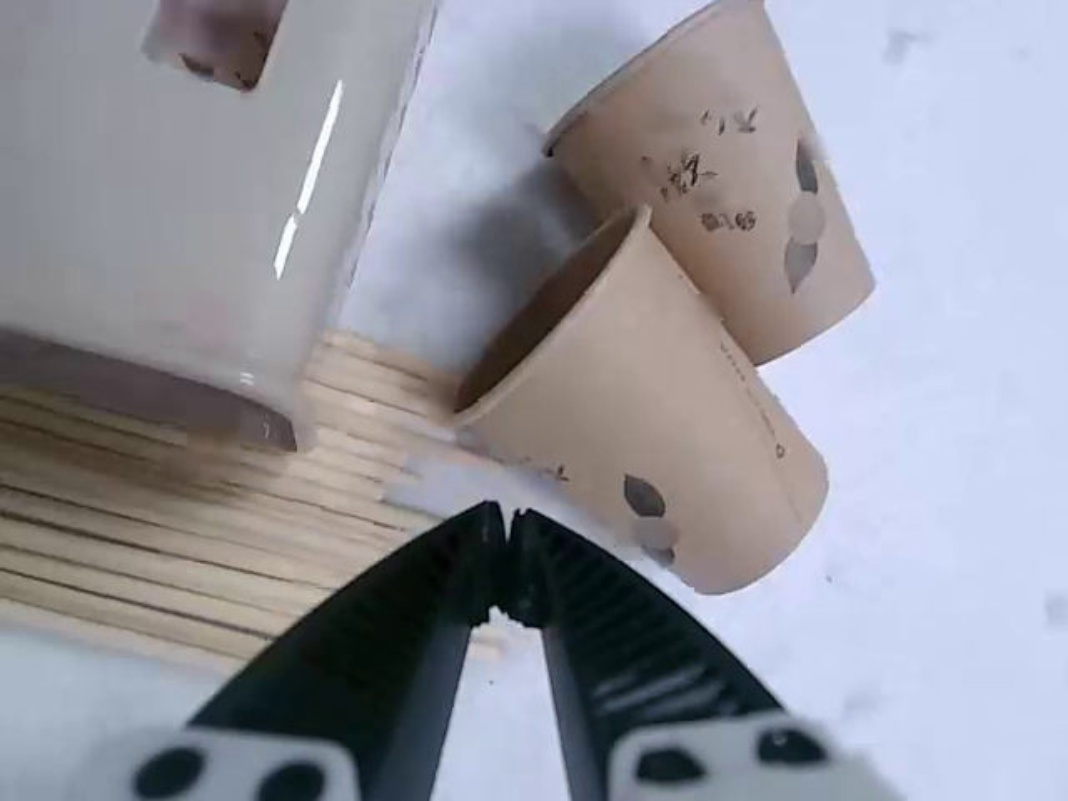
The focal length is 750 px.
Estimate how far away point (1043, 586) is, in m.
0.269
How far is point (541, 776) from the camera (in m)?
0.221
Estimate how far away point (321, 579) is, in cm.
20.8
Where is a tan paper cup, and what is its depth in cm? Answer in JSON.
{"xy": [618, 387], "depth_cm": 17.1}
